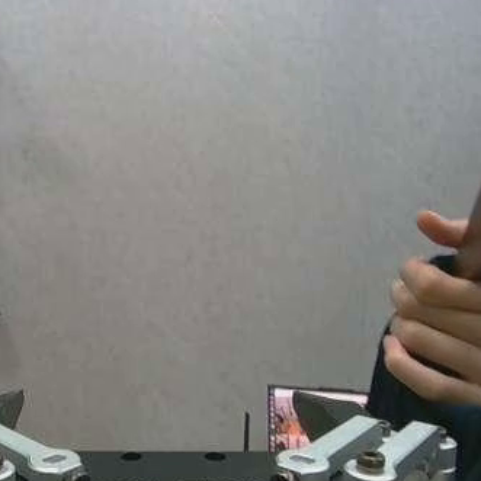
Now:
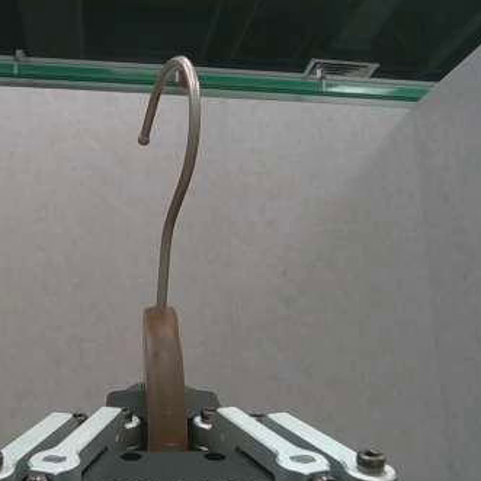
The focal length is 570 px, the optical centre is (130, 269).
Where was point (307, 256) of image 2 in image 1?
[456, 159]
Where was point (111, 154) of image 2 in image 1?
[250, 49]
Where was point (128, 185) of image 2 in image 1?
[267, 81]
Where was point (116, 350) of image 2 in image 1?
[248, 248]
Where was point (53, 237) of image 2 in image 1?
[188, 134]
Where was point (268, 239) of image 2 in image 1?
[414, 139]
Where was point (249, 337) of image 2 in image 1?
[385, 241]
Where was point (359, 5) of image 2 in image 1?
out of view
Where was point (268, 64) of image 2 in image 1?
out of view
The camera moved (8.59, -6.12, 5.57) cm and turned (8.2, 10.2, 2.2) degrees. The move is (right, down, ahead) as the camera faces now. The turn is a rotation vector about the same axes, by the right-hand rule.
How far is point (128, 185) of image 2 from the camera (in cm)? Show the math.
In image 1: (267, 81)
Lens distortion: small
Without the rotation = (267, 81) rotated by (-8.2, -10.2, -2.2) degrees = (155, 169)
Disparity in x = 155 - 128 = 27 px
Pixels from centre = 155 - 130 = 25 px
Depth = (focal length * move right - pixels from centre * move ahead) / disparity = (570 * 8.59 - 25 * 5.57) / 27 = (4896.3 - 139.25) / 27 = 4757.05 / 27 = 176.2 cm
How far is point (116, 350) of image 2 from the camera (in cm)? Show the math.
In image 1: (248, 248)
Lens distortion: small
Without the rotation = (248, 248) rotated by (-8.2, -10.2, -2.2) degrees = (146, 327)
Disparity in x = 146 - 116 = 30 px
Pixels from centre = 146 - 130 = 16 px
Depth = (focal length * move right - pixels from centre * move ahead) / disparity = (570 * 8.59 - 16 * 5.57) / 30 = (4896.3 - 89.12) / 30 = 4807.18 / 30 = 160.2 cm
